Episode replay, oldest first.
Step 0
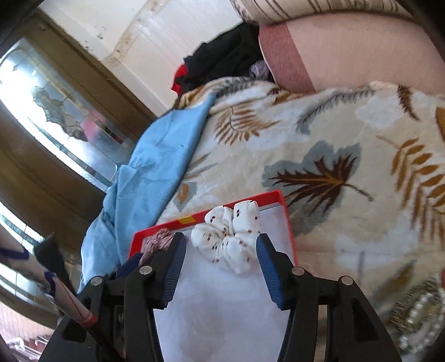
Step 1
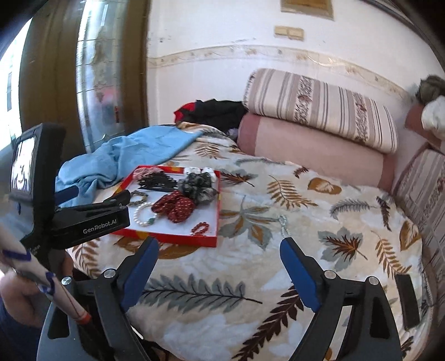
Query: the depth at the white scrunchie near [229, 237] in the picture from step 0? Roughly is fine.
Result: It's roughly 170 mm from the lens.
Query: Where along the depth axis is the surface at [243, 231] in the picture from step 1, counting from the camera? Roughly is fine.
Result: Close to 357 mm.
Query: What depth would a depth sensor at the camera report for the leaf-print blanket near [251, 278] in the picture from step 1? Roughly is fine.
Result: Estimated at 259 mm.
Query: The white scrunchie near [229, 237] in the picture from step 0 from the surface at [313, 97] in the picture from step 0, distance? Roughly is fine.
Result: 328 mm
